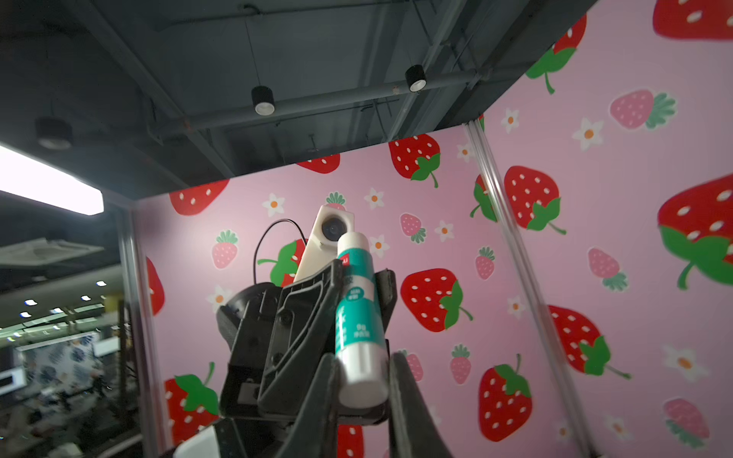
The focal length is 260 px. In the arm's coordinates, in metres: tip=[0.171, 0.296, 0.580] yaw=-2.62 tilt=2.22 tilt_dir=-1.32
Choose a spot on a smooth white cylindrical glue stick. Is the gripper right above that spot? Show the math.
Smooth white cylindrical glue stick: at (357, 317)
Where the gripper would land: (363, 370)
Offset right in the image: about 0.004 m
Offset up in the image: about -0.003 m
Image right, in the arm's axes = (cos(yaw), sin(yaw)) = (cos(-2.62), sin(-2.62)) = (-0.867, -0.498)
Image up, in the arm's axes = (-sin(yaw), cos(yaw)) = (0.498, -0.867)
Move = offset right * image right + offset up * image up = 0.004 * (-0.867, -0.498) + (-0.003) * (0.498, -0.867) = (-0.005, 0.001) m
Target = tip + move = (0.171, 0.296) + (-0.005, 0.001) = (0.166, 0.297) m
Distance to move = sqrt((-0.005)^2 + 0.001^2) = 0.005 m
Lined up (within 0.02 m)? 0.005 < 0.02, so yes
